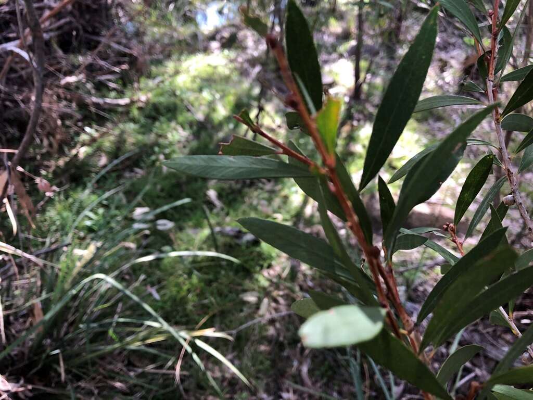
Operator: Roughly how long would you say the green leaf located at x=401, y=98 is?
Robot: about 0.090 m
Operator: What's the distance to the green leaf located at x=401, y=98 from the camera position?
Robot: about 0.224 m
